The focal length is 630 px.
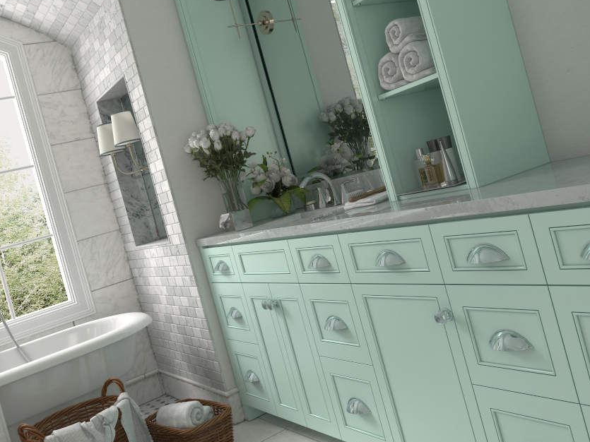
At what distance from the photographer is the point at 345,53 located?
3.33m

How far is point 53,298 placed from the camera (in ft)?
30.6

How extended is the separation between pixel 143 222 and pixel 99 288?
1.96ft

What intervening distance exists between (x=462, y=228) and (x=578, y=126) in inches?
29.5

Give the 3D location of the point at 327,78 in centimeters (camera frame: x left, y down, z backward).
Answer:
(-19, -81, -351)

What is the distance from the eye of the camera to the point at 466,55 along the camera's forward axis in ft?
7.55

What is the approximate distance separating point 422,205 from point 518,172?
47 cm

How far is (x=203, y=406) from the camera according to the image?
3.51 meters

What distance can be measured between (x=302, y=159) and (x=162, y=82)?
980 mm

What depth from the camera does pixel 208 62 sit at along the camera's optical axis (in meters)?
3.89

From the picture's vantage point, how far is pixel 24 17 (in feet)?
14.4

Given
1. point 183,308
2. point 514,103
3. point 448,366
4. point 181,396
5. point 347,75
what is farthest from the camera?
point 181,396

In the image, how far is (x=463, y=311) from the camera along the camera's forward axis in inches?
83.0

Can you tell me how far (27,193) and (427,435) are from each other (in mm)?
8204

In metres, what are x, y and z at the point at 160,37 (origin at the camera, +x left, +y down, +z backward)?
(0.83, -1.14, -3.80)

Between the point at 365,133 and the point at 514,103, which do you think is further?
the point at 365,133

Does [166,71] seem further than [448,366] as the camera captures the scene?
Yes

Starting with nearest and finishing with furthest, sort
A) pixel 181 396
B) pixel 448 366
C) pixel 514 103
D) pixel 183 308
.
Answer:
pixel 448 366 < pixel 514 103 < pixel 183 308 < pixel 181 396

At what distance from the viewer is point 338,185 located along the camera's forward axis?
3.68 m

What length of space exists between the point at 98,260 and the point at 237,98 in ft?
5.56

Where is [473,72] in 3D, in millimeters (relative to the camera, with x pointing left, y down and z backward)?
(-670, -557, -2313)

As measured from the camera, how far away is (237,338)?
3694 mm
